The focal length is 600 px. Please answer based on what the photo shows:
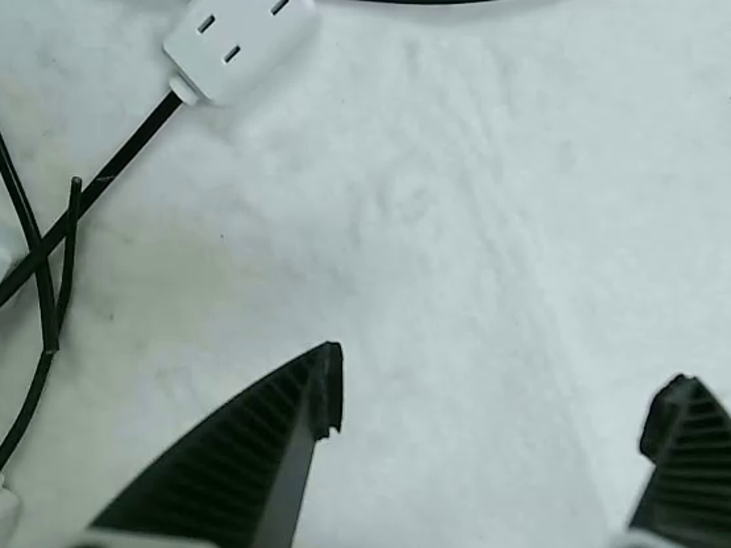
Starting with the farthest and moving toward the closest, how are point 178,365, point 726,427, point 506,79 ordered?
1. point 178,365
2. point 506,79
3. point 726,427

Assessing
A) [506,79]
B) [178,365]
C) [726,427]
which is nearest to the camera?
[726,427]

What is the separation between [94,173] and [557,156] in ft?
0.56

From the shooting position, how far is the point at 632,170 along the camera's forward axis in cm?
20.7

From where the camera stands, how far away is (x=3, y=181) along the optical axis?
22.9 centimetres

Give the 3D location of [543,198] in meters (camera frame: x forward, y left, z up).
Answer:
(0.213, -0.063, 0.027)

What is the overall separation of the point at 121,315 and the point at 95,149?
65 mm

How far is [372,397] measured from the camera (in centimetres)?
23.2

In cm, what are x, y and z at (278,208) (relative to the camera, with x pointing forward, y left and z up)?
(22.5, 3.3, 2.5)

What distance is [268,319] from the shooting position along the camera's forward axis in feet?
0.76

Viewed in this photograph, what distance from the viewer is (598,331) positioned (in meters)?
0.22

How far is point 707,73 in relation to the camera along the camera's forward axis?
0.20m

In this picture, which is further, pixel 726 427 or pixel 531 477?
pixel 531 477

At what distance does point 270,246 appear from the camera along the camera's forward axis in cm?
22.8

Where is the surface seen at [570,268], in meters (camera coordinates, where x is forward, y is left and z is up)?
(0.215, -0.073, 0.002)

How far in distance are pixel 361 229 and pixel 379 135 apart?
0.04 metres

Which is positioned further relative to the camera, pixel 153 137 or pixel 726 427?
pixel 153 137

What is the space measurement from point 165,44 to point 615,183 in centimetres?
15.8

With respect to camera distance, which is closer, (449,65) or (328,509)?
(449,65)

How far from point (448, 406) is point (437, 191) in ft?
0.27

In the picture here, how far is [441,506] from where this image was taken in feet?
0.77

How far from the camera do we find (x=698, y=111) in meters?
0.20
